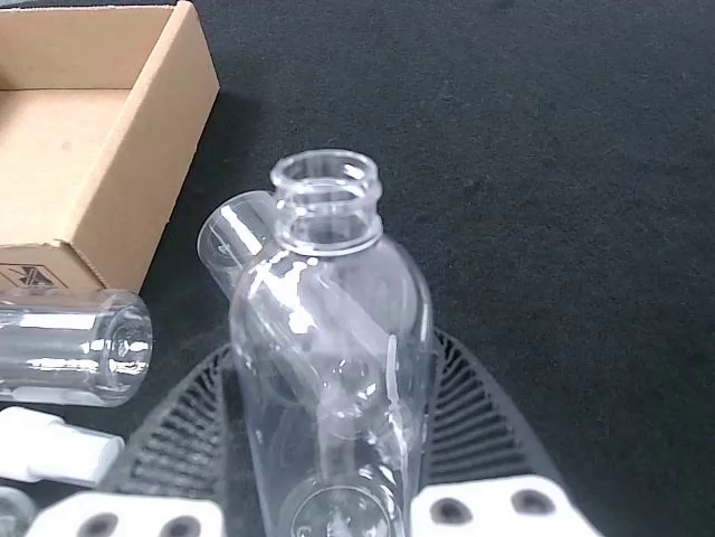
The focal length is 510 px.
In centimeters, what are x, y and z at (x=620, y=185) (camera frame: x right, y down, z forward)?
(11.5, -3.2, 21.7)

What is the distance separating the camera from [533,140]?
23.5 centimetres

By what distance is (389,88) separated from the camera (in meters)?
0.26

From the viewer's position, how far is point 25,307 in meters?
0.18

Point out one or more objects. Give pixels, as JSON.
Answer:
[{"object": "upright uncapped bottle", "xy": [327, 252]}]

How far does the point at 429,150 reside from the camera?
0.780 feet

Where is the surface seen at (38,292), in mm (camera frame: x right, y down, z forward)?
(-111, 11, 181)

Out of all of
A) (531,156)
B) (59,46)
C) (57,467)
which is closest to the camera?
(57,467)

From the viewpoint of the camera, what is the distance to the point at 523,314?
0.19 meters

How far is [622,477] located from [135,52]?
279mm

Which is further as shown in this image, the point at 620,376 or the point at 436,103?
the point at 436,103

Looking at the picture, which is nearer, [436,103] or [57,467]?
[57,467]

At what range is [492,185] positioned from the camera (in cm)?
22.4

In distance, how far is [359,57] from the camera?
276mm

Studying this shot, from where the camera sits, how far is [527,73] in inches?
10.15

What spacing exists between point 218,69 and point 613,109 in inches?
8.07

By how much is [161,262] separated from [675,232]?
21.2cm

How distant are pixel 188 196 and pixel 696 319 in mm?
214
